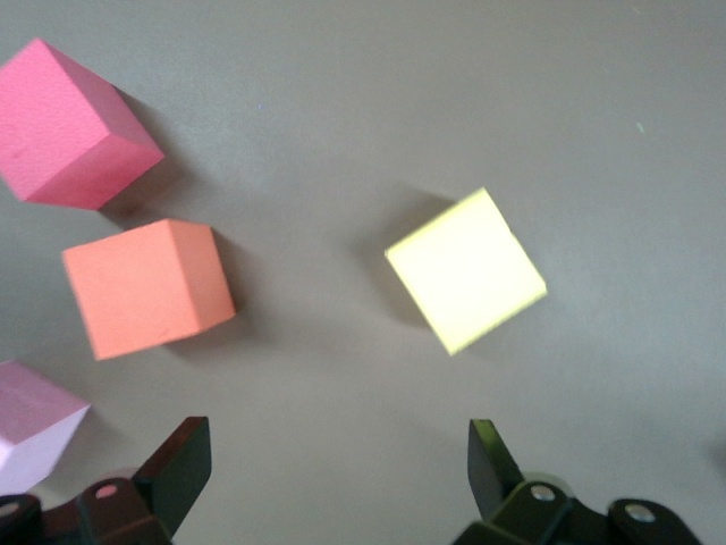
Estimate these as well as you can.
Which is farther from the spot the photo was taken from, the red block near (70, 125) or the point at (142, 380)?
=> the point at (142, 380)
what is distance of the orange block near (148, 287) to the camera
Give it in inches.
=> about 9.2in
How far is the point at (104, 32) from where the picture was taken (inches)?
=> about 11.1in
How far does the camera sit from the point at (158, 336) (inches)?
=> about 9.2in
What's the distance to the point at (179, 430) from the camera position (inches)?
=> about 5.1in
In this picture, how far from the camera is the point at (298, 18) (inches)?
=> about 11.0in
